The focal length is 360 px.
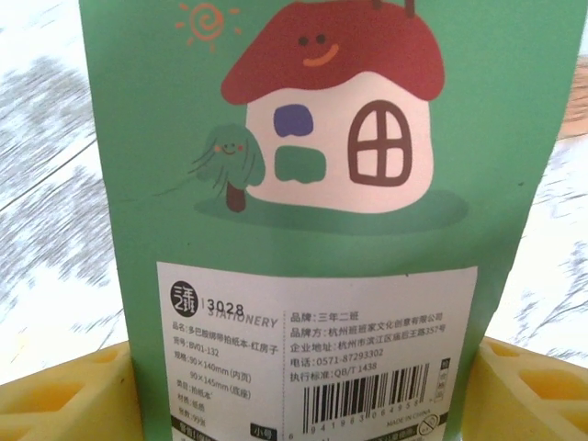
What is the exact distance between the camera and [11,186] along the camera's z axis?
0.168 meters

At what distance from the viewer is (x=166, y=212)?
2.52 inches

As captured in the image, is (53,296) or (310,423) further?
(53,296)

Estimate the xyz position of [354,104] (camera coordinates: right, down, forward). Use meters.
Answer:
(0.009, -0.018, 0.055)

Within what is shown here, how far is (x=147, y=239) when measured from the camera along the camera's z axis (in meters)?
0.067

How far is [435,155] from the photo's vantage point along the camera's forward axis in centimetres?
5.9

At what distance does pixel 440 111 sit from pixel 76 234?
168mm

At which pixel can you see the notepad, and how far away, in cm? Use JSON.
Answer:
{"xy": [322, 184], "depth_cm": 5.7}

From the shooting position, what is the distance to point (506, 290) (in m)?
0.145

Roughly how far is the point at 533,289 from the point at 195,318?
0.139 meters

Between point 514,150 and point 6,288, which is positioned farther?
point 6,288

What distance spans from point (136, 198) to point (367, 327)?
4.7cm

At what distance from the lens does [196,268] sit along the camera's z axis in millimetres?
63

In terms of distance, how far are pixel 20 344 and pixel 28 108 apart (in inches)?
4.52

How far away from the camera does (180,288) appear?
0.215 ft

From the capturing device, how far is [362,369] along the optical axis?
62 mm

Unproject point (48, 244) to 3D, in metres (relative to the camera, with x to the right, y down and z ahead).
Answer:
(-0.118, 0.012, 0.169)

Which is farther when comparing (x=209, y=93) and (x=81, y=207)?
(x=81, y=207)
